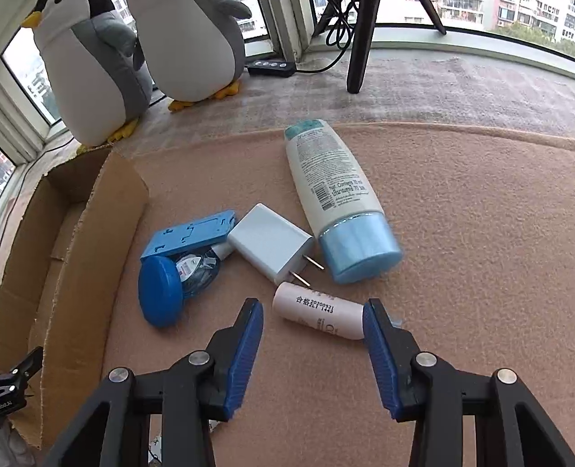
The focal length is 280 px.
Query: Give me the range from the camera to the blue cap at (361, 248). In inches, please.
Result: Approx. 5.7 in
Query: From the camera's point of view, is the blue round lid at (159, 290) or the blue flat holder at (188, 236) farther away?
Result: The blue flat holder
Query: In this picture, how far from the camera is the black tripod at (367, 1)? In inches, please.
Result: Approx. 7.4 in
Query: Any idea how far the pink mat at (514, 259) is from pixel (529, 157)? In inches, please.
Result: Approx. 4.4 in
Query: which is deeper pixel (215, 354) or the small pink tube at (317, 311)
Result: The small pink tube at (317, 311)
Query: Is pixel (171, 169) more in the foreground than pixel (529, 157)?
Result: No
